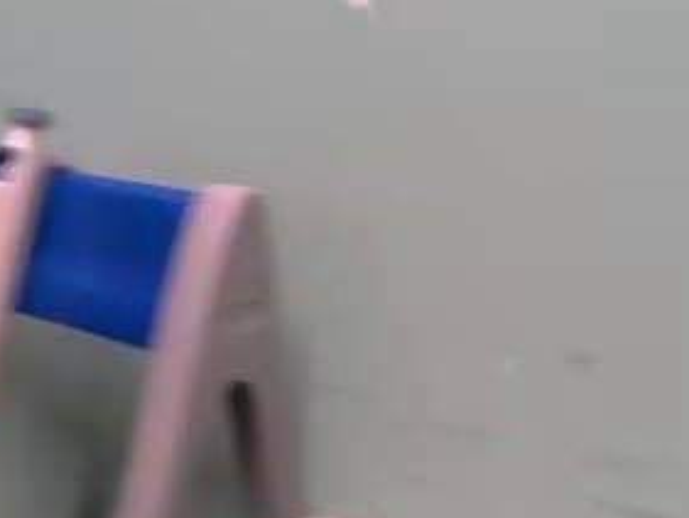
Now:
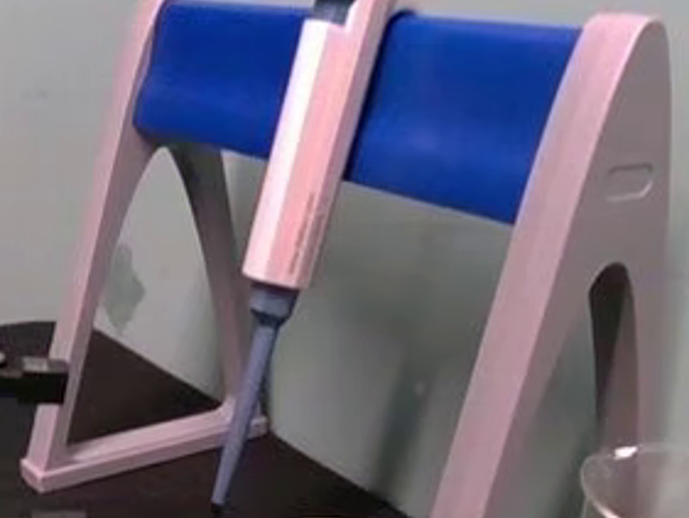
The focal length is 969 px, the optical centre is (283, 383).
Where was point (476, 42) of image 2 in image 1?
[120, 199]
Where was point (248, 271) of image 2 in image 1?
out of view
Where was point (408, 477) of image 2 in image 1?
out of view
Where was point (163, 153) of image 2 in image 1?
out of view
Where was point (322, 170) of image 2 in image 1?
out of view
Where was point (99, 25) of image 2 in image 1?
out of view
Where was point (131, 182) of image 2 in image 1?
out of view
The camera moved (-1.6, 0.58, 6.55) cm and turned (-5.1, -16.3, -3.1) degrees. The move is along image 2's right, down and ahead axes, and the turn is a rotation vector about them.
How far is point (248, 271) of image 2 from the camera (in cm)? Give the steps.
Match in image 1: out of view, so can't triangulate
Depth ≈ 38.6 cm
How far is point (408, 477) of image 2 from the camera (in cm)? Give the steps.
Match in image 1: out of view, so can't triangulate
Depth ≈ 56.1 cm
